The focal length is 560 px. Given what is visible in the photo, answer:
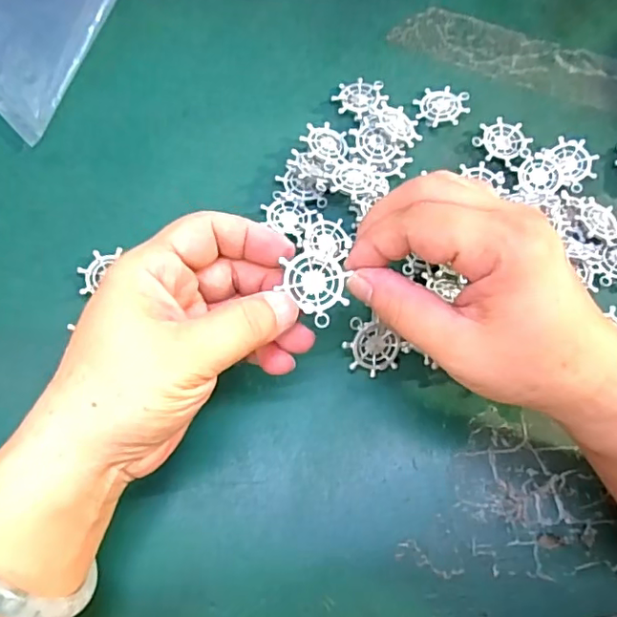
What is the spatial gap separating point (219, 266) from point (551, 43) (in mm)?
286

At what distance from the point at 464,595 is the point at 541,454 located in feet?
0.25

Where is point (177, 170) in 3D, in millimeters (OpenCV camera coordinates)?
(-78, -82, 335)

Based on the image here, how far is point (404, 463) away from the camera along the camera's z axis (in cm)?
27.9

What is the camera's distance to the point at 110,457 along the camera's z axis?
0.20 m

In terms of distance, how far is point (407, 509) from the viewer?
270mm

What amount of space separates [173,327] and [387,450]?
13.3cm

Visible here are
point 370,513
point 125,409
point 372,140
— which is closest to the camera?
point 125,409

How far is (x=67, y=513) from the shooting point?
20.2 cm

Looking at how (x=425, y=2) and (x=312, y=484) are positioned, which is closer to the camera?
(x=312, y=484)

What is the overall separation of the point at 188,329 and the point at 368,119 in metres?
0.19

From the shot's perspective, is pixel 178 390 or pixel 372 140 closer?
pixel 178 390

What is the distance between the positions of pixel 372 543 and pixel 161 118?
271 mm

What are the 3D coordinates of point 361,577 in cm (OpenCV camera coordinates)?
(2.4, 12.4, 25.9)

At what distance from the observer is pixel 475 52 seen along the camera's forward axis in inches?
14.62

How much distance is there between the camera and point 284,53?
0.37m

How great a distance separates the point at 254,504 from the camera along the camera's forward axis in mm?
270

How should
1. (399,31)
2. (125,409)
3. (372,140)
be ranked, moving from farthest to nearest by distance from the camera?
(399,31) > (372,140) > (125,409)

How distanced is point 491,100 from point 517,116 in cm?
1.9

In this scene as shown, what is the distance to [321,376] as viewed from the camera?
0.955 ft

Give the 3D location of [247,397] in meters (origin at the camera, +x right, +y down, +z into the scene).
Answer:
(-0.031, 0.046, 0.289)

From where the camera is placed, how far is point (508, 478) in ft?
0.91

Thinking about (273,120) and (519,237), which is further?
(273,120)
